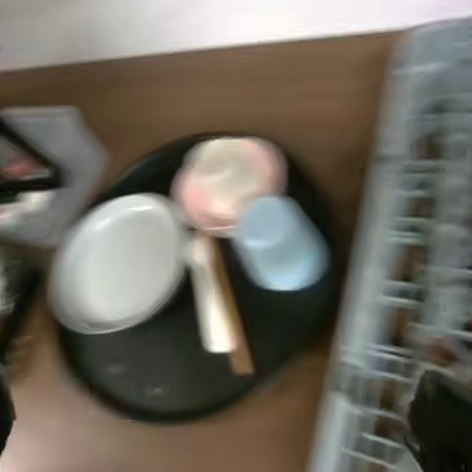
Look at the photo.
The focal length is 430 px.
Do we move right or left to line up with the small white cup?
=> right
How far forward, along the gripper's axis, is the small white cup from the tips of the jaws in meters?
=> 0.271
